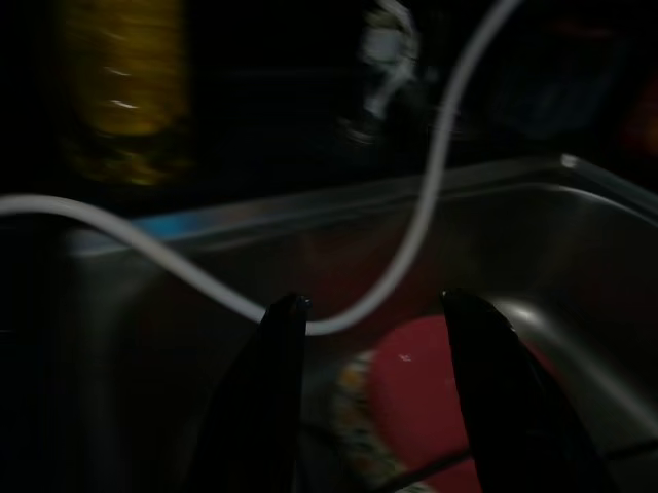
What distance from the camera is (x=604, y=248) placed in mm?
439

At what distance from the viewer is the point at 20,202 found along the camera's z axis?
0.221 metres

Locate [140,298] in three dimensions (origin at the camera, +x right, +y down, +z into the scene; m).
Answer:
(-0.112, 0.032, 0.244)

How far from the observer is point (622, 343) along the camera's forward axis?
1.453 feet

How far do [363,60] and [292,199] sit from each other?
131 millimetres

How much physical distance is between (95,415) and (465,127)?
38.9cm

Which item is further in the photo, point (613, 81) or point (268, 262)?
point (613, 81)

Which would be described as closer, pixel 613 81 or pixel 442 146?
pixel 442 146

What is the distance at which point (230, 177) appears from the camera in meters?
0.299

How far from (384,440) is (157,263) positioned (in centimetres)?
25.4

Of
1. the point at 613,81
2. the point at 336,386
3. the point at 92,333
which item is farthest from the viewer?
the point at 613,81

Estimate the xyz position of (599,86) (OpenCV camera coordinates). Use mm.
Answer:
(302, -178, 465)

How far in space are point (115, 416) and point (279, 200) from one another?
0.170m

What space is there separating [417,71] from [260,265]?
18.4 centimetres

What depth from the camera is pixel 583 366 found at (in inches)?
18.14

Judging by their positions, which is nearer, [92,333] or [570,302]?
[92,333]

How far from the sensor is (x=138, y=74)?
0.821 ft

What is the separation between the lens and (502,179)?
1.356 feet

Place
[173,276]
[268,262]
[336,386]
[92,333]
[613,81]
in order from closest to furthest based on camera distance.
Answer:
[92,333]
[173,276]
[268,262]
[336,386]
[613,81]

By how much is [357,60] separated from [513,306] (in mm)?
342

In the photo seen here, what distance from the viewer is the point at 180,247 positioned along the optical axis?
268mm

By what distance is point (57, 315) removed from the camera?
0.695ft

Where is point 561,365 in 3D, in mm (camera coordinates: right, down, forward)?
(259, 136, 465)
